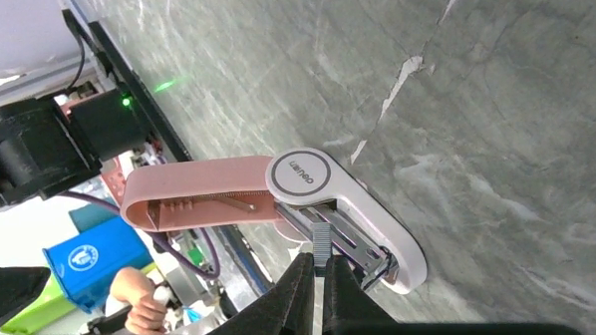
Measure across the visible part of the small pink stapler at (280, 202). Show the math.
Actual size ≈ 10.0 cm
Edges: (145, 167), (413, 238)
Size in the image = √((413 - 145)² + (238 - 167)²) = 277 px
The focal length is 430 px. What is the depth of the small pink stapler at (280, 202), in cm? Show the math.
Distance = focal length · actual size / size in the image = 430 · 10.0 / 277 = 15.5 cm
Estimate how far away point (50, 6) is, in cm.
62.6
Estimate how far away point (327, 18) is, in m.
0.118
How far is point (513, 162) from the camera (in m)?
0.090
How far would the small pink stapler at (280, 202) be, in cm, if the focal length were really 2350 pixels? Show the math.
Distance = focal length · actual size / size in the image = 2350 · 10.0 / 277 = 84.8 cm
